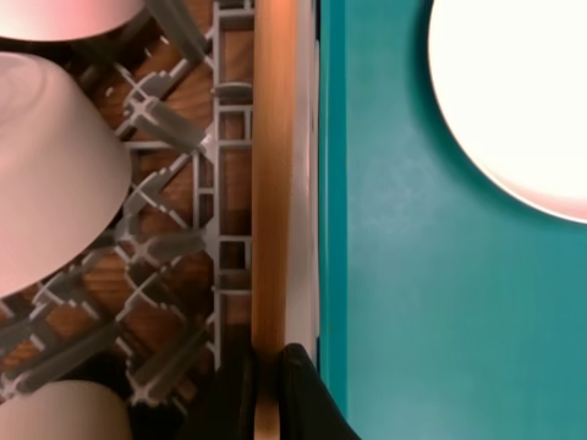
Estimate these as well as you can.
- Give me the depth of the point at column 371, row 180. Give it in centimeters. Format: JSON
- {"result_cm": 23.1}
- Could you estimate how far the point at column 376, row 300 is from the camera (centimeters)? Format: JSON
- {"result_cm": 23.2}
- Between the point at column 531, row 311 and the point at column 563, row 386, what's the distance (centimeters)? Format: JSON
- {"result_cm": 4.6}
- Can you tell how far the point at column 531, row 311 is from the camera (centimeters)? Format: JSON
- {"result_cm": 23.1}
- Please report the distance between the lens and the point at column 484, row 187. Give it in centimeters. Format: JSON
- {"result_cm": 23.0}
